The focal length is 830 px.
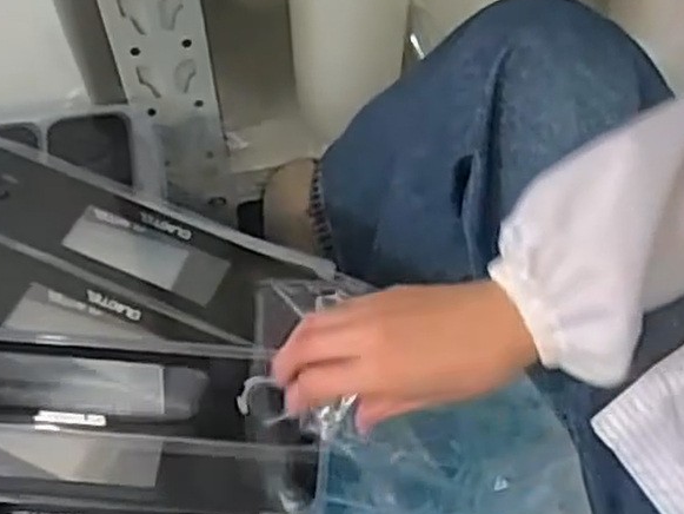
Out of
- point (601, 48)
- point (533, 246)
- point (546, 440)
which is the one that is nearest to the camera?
point (533, 246)

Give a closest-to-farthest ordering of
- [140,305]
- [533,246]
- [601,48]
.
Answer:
[533,246] < [601,48] < [140,305]

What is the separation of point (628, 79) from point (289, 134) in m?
0.381

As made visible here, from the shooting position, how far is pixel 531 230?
1.367 feet

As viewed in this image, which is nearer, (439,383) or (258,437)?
(439,383)

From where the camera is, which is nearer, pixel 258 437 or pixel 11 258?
pixel 258 437

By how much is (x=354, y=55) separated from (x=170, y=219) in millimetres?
252

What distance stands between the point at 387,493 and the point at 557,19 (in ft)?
1.581

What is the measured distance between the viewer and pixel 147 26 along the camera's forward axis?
2.139 ft

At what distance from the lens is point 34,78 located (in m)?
0.691

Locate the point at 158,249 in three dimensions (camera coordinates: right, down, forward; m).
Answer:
(-0.134, -0.006, 0.605)

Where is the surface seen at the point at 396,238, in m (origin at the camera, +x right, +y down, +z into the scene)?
(0.043, -0.014, 0.652)

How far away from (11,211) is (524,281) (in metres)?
0.394

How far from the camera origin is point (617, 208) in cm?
39.5

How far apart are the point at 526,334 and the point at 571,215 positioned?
0.213 feet

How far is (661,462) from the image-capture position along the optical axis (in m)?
0.437

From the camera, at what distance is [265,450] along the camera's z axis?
0.523m

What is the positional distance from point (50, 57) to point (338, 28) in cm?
24.4

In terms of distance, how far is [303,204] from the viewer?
811mm

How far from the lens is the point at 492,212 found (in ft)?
1.749

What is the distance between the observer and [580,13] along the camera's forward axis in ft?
1.687

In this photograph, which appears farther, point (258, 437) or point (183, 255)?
point (183, 255)

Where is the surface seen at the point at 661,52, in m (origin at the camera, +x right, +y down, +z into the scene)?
(0.339, -0.217, 0.877)
